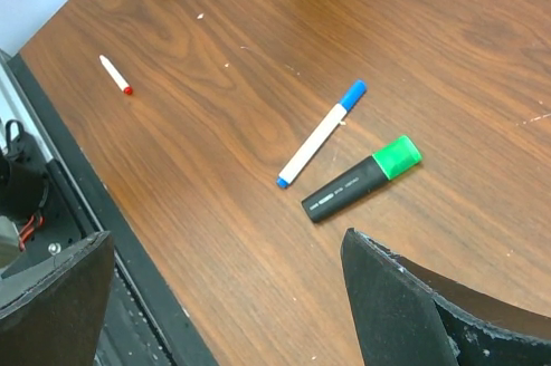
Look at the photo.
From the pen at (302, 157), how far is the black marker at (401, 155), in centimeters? approx. 9 cm
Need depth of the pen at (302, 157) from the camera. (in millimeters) approx. 409 mm
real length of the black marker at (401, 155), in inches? approx. 4 in
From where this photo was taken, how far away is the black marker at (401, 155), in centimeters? approx. 36 cm
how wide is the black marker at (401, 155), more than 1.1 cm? yes
